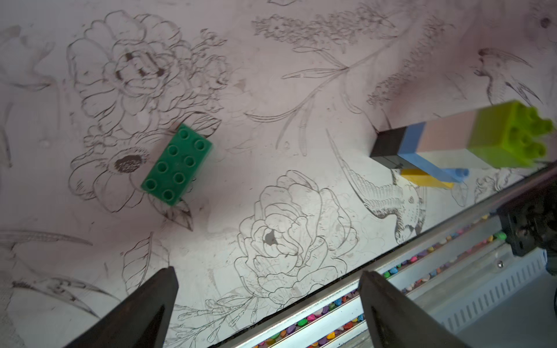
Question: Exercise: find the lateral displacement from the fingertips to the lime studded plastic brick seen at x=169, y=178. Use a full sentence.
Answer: Lining my fingers up with the lime studded plastic brick seen at x=169, y=178 takes a sideways move of 0.086 meters left.

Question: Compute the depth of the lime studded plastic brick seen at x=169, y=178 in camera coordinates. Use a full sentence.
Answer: The lime studded plastic brick seen at x=169, y=178 sits 0.167 meters from the camera.

